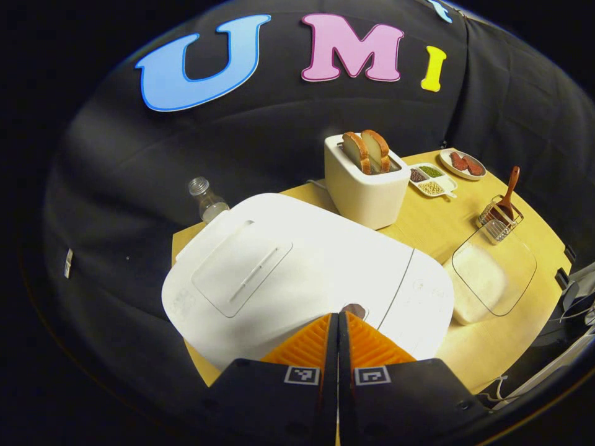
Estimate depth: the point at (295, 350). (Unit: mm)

It's about 86 millimetres away.

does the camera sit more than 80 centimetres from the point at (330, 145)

No.

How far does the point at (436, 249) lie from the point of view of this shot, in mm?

Approximately 345 millimetres.

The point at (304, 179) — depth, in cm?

The camera is 60.7 centimetres from the point at (304, 179).

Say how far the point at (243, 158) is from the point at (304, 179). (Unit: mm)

It's about 209 millimetres.

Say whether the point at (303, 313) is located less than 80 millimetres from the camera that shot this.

No.

